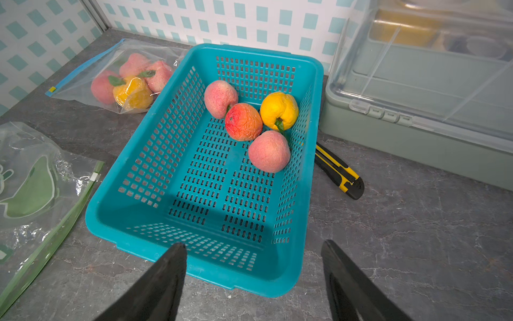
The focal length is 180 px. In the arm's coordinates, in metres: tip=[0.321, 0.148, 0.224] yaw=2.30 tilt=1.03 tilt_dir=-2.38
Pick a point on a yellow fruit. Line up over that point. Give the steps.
Yellow fruit: at (132, 94)
Going straight down, the gripper lands at: (258, 268)
Offset right in the image ≈ -0.257 m
Offset up in the image ≈ 0.283 m
Image right, in the arm's axes = (cos(yaw), sin(yaw)) = (cos(2.30), sin(2.30)) = (-0.666, 0.746)
Image up, in the arm's axes = (-sin(yaw), cos(yaw)) = (-0.746, -0.666)
Move = offset right × image right + offset up × image up = -0.257 × (-0.666, 0.746) + 0.283 × (-0.746, -0.666) = (-0.040, -0.380) m
Goal = tip + move = (0.321, 0.148) + (-0.040, -0.380) = (0.281, -0.232) m
Length of the move = √((-0.040)² + (-0.380)²) = 0.382 m
Lined up to begin with (within 0.02 m)? 0.382 ≥ 0.02, so no
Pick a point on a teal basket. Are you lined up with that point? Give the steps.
Teal basket: at (184, 190)
Going straight down, the gripper lands at: (258, 268)
Offset right in the image ≈ -0.140 m
Offset up in the image ≈ 0.118 m
Image right, in the arm's axes = (cos(yaw), sin(yaw)) = (cos(2.30), sin(2.30)) = (-0.666, 0.746)
Image up, in the arm's axes = (-sin(yaw), cos(yaw)) = (-0.746, -0.666)
Move = offset right × image right + offset up × image up = -0.140 × (-0.666, 0.746) + 0.118 × (-0.746, -0.666) = (0.005, -0.183) m
Goal = tip + move = (0.321, 0.148) + (0.005, -0.183) = (0.326, -0.035) m
Length of the move = √(0.005² + (-0.183)²) = 0.183 m
Lined up (within 0.02 m)? 0.183 ≥ 0.02, so no
